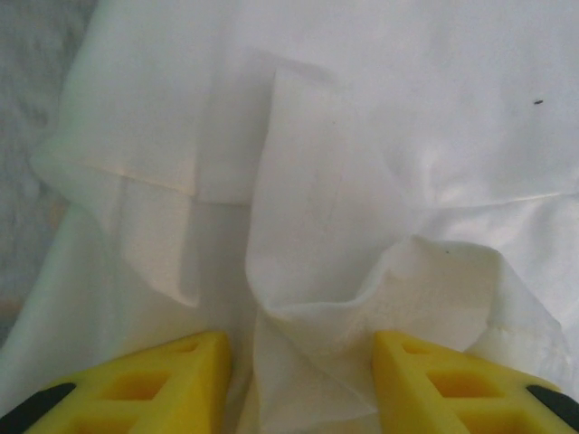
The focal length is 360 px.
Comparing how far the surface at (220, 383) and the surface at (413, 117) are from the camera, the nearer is the surface at (220, 383).
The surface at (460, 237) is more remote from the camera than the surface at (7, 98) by 4 cm.
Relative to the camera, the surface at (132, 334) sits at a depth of 8 cm.
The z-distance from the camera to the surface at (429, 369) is 7 cm.
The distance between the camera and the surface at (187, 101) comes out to 9 cm.
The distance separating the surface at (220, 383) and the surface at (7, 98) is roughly 8 cm.
